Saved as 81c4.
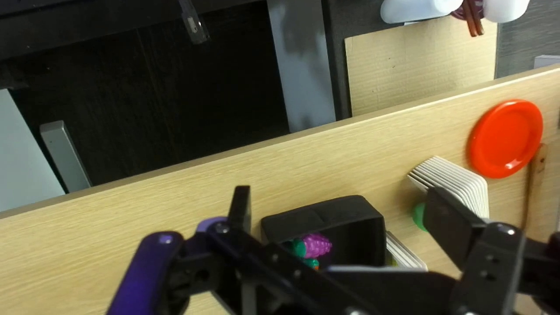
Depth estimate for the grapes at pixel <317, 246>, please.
453 millimetres

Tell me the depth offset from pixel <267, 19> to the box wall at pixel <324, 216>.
-649 millimetres

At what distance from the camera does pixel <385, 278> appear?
93 millimetres

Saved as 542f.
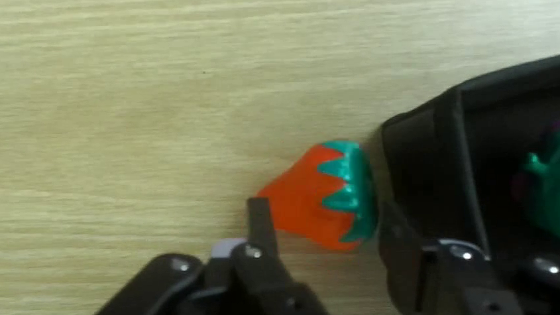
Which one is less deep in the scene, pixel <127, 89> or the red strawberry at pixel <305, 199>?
the red strawberry at pixel <305, 199>

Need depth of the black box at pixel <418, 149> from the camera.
186 millimetres

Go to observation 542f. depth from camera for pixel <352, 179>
184 millimetres

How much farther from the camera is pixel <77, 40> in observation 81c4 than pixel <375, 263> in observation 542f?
169 millimetres

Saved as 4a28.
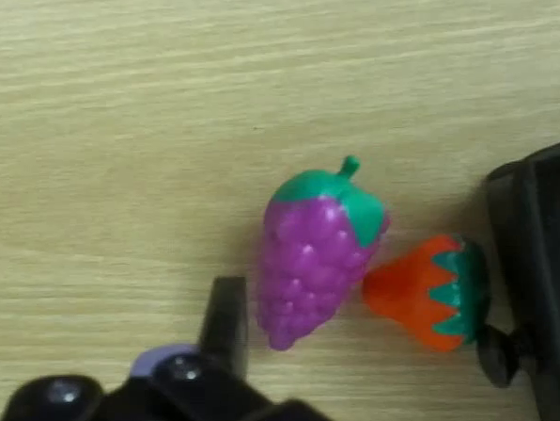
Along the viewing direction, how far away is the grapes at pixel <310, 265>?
242 millimetres

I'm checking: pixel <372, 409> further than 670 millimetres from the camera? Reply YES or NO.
NO

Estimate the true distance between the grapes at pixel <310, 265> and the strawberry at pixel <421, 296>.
45 millimetres

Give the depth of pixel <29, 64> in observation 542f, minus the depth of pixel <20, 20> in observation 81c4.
-158 millimetres

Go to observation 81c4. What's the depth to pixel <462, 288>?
79 millimetres

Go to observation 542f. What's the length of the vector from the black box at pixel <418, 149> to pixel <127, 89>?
127 millimetres

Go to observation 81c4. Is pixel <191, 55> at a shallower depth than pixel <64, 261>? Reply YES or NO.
NO

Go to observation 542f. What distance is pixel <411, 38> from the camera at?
234 millimetres

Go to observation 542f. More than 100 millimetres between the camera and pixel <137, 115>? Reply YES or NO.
YES

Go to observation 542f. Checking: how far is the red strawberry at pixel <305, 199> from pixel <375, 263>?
59 millimetres

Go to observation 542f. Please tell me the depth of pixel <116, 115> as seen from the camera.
215 millimetres

